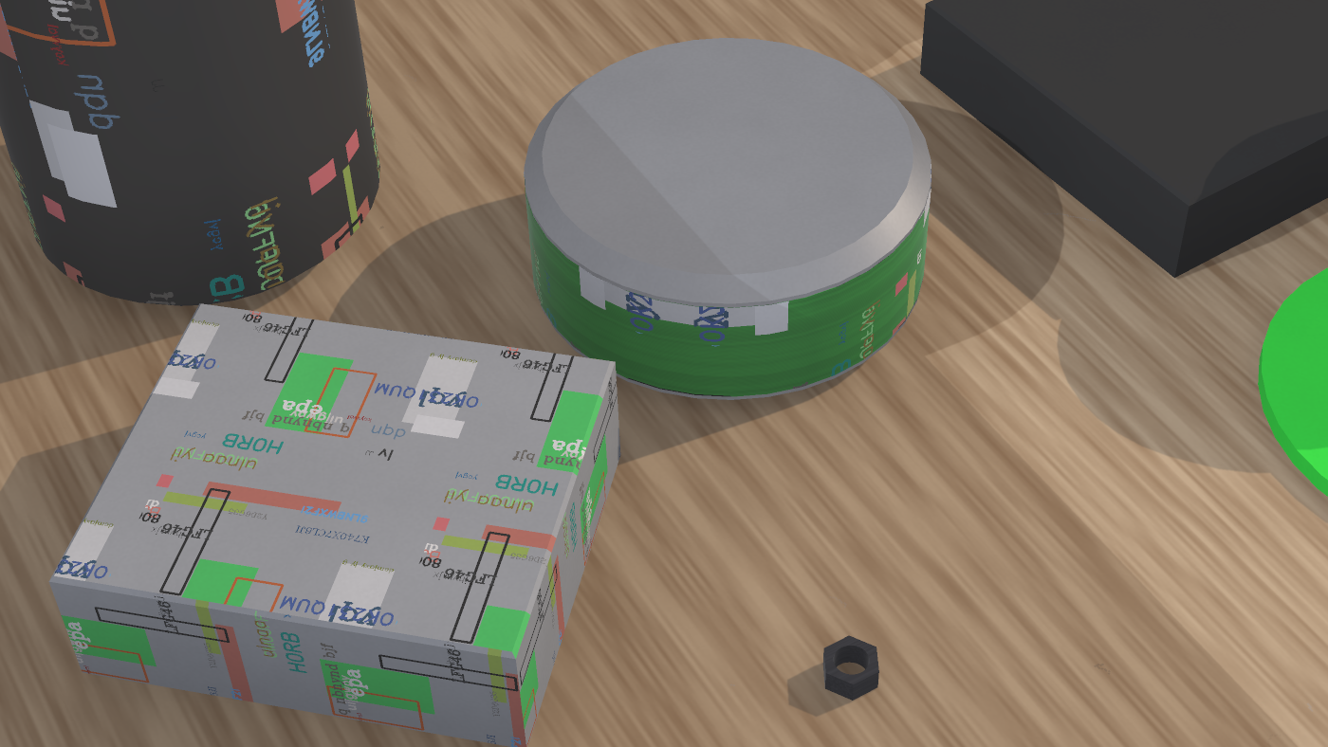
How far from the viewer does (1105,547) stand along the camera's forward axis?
0.408 metres

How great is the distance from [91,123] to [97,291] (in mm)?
50

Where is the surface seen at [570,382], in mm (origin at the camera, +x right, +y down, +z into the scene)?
(-18, 2, 403)

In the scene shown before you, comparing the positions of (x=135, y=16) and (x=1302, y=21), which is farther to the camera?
(x=1302, y=21)

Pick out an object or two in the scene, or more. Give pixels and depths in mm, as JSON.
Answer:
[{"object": "box", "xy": [347, 523], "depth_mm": 379}]

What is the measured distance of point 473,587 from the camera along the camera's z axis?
36.8cm

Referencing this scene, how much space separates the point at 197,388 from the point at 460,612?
0.253 feet

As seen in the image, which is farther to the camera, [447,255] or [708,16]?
[708,16]

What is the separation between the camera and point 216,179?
43.2 centimetres

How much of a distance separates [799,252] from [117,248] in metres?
0.144

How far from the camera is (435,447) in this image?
392 mm

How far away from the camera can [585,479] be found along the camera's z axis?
1.297 feet

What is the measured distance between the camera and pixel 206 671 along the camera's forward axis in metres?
0.382

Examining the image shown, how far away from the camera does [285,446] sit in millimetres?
393

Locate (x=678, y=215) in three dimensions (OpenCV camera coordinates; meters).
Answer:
(0.003, -0.032, 0.426)

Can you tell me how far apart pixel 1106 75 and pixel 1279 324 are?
7.1cm

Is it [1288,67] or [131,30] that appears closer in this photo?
[131,30]

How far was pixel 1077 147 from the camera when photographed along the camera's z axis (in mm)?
470
